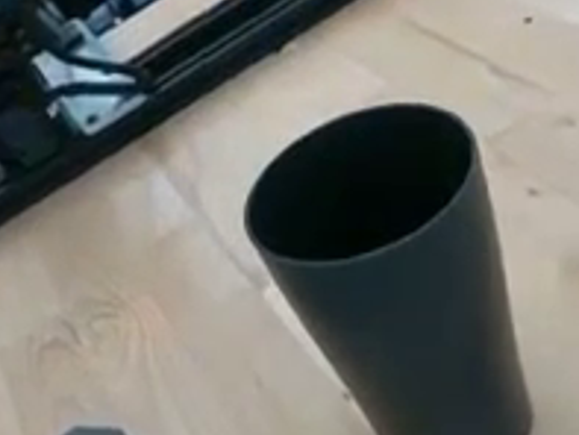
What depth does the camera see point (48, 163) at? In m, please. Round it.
Approximately 0.64 metres.
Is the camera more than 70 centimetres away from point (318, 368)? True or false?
False
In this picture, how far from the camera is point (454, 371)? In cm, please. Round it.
That's 32 centimetres.
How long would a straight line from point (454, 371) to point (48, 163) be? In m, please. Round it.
That's roughly 0.40 metres.
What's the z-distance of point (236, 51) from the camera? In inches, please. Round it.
26 inches.
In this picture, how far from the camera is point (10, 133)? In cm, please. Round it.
62 centimetres or so.
